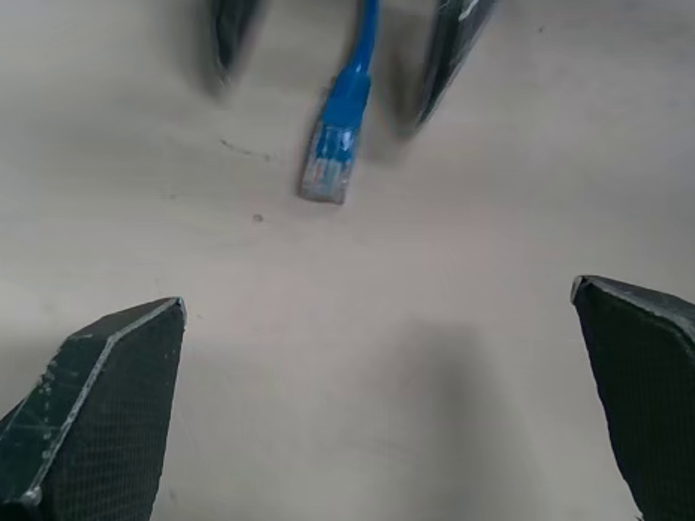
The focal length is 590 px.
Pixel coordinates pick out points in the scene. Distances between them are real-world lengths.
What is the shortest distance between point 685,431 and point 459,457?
4.6cm

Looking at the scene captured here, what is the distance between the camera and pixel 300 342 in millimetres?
120

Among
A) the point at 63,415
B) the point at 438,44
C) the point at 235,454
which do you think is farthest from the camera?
the point at 438,44

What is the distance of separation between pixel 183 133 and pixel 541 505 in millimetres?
116

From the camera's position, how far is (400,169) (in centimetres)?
14.6

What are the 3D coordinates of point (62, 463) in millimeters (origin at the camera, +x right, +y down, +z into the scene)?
(-29, 21, 59)

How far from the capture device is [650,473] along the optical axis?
7.8cm

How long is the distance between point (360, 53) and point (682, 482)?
0.422 feet

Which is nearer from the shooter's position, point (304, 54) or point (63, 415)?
point (63, 415)

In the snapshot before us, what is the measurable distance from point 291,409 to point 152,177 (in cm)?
6.7

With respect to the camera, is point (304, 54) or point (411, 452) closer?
point (411, 452)

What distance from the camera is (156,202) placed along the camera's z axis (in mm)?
137

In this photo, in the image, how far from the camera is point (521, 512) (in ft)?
0.34

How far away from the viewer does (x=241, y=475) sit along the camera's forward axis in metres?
0.10

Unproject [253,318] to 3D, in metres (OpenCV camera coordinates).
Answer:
(-0.019, 0.012, 0.122)

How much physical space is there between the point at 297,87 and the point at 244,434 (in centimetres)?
9.4

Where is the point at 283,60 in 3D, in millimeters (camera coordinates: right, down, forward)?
(-18, -55, 163)

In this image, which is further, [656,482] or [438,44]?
[438,44]

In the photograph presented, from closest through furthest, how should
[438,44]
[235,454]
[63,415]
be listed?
[63,415] < [235,454] < [438,44]

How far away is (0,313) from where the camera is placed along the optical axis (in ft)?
0.39

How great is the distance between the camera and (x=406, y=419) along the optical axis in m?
0.11

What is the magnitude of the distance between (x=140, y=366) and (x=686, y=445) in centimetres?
7.0

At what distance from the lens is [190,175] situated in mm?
142
